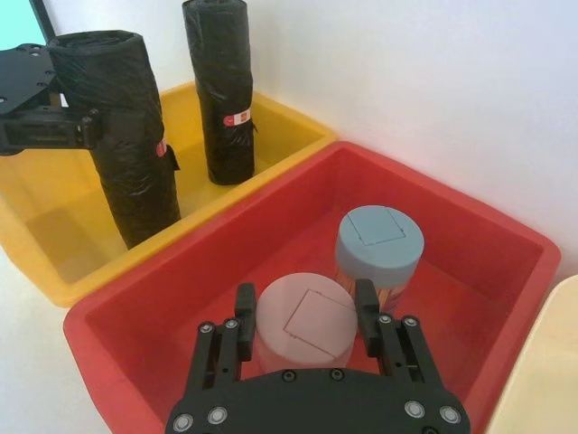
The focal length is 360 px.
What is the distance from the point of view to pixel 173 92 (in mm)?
353

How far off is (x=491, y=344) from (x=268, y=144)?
10.05 inches

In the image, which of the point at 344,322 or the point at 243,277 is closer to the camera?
the point at 344,322

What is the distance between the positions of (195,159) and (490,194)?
0.276 m

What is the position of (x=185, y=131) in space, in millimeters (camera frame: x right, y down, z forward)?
(-108, -92, 380)

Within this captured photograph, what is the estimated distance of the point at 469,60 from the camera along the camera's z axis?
212 millimetres

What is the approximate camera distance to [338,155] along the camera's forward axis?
293 millimetres

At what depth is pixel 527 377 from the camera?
22.7 centimetres

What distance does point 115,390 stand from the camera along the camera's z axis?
15.2 centimetres

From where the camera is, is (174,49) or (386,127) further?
(174,49)

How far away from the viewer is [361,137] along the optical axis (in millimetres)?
300

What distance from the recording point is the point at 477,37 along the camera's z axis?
0.668 feet

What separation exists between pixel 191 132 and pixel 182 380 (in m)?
0.258

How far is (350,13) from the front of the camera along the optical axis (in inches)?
9.85

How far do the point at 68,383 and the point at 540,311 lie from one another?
0.274m

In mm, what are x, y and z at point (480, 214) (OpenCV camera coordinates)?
(130, -2, 238)

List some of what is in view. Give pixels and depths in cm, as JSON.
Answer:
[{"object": "grey-lidded jar", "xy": [379, 240], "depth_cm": 20.0}, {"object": "pink-lidded jar", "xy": [302, 330], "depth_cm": 15.2}]

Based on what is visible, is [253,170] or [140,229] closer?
[140,229]
